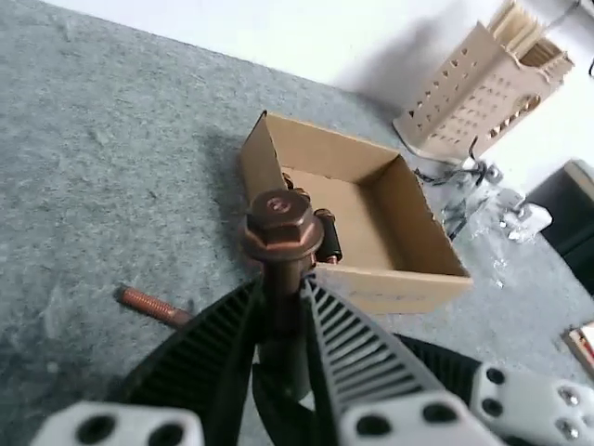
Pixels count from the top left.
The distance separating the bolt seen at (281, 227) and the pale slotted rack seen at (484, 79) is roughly 0.542 m.
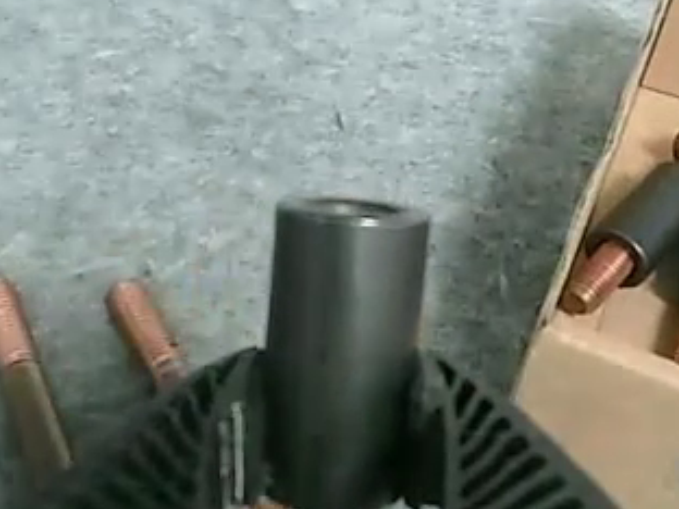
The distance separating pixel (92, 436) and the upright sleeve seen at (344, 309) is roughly 0.111 m.
